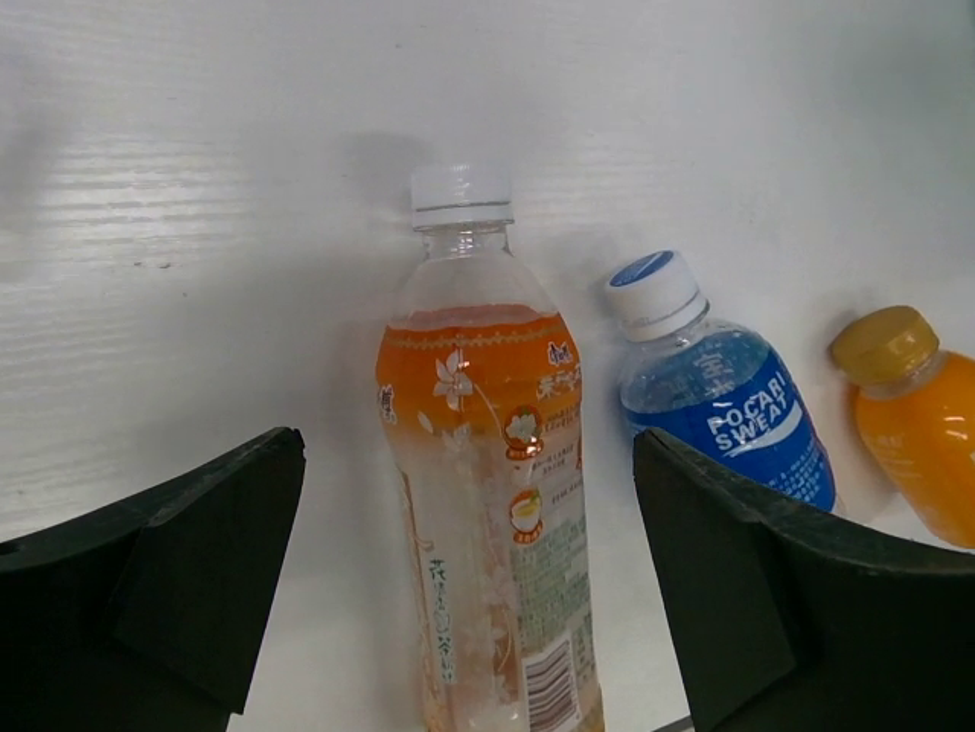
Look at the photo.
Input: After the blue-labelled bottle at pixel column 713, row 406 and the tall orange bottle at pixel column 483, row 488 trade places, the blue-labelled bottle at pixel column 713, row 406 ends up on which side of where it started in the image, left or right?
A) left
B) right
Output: A) left
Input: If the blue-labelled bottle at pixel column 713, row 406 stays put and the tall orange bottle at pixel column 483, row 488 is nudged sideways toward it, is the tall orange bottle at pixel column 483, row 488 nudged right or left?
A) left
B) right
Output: B) right
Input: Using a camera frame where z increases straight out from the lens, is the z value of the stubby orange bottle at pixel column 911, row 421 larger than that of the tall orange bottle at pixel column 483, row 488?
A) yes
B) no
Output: A) yes
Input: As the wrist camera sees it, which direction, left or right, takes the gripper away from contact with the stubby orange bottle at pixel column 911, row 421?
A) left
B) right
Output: A) left
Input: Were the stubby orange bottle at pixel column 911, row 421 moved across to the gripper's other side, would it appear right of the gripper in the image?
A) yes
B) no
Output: B) no
